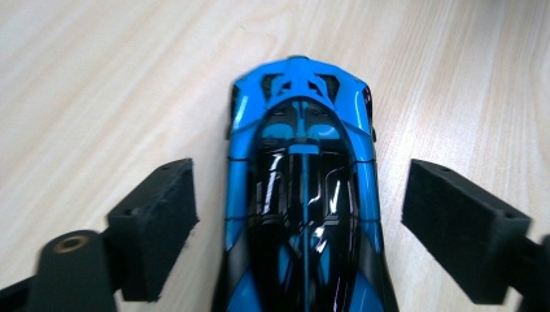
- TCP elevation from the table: 0.027 m
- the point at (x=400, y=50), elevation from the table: 0.000 m
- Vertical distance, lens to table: 0.136 m
